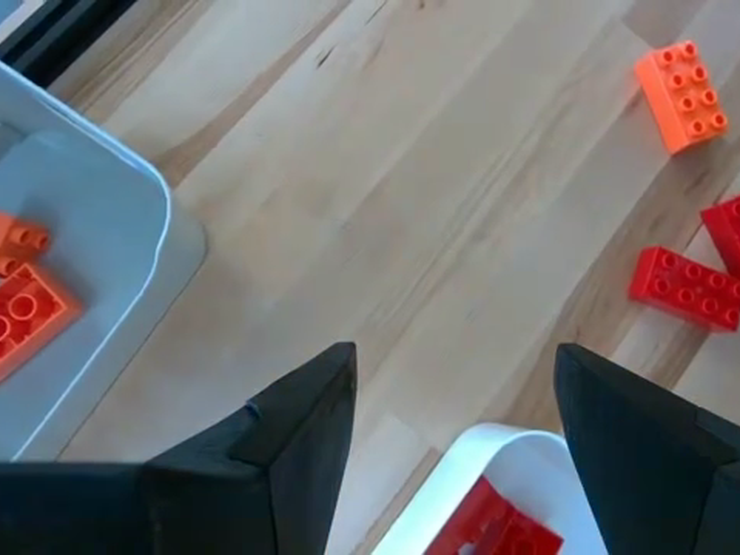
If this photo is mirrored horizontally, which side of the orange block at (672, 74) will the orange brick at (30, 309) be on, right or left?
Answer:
Right.
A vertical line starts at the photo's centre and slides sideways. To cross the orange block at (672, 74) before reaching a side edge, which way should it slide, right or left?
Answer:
Right.
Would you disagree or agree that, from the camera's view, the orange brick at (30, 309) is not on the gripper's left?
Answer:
Disagree.
